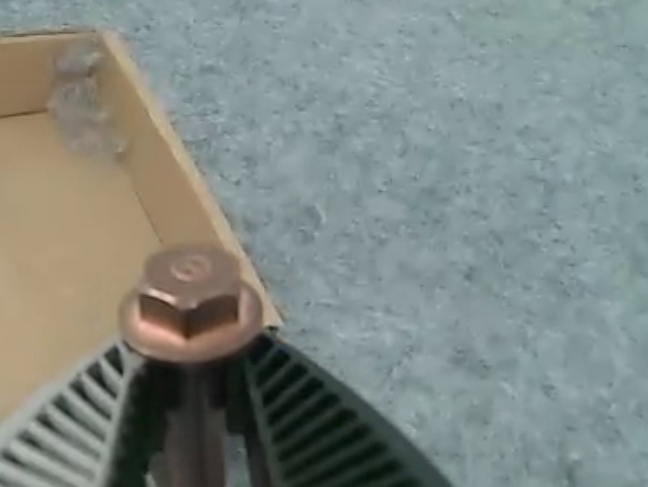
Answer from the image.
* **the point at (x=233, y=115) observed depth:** 40 centimetres
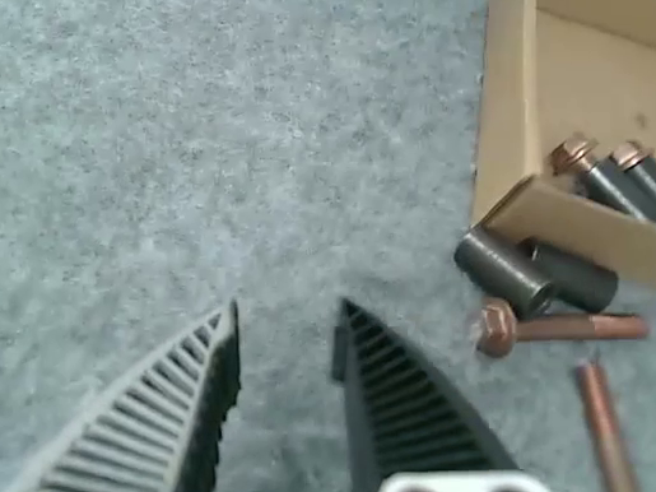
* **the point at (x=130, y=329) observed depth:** 17 centimetres
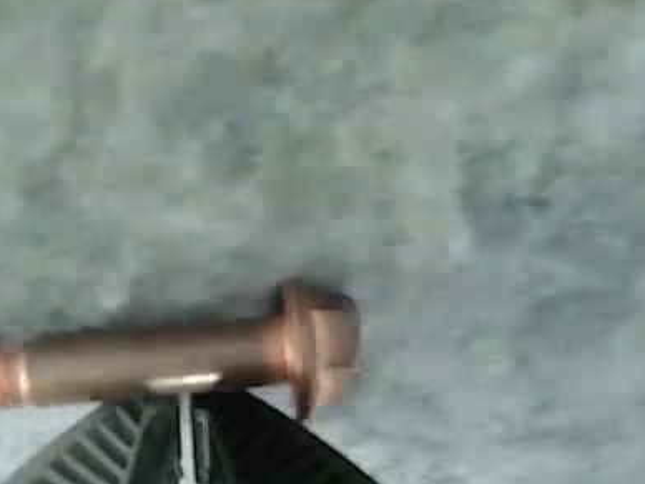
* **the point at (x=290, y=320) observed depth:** 11 centimetres
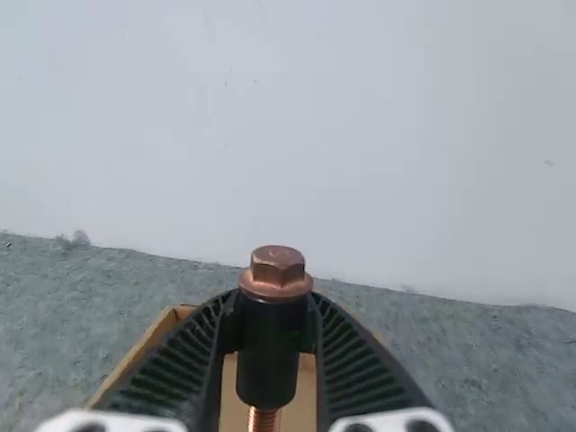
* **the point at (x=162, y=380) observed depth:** 8 centimetres
